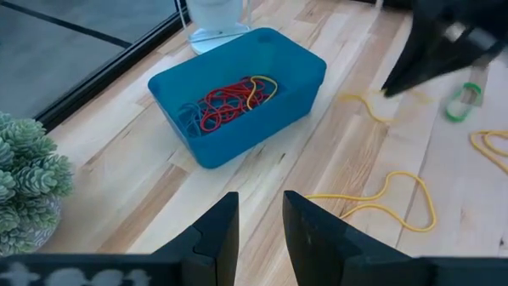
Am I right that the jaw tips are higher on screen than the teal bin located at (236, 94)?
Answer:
no
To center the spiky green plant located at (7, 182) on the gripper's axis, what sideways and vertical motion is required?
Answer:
left by 0.178 meters; down by 0.030 meters
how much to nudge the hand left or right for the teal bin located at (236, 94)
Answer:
left by 0.013 meters
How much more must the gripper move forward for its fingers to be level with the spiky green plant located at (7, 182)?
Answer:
0.082 meters
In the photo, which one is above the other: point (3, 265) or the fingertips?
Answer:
the fingertips
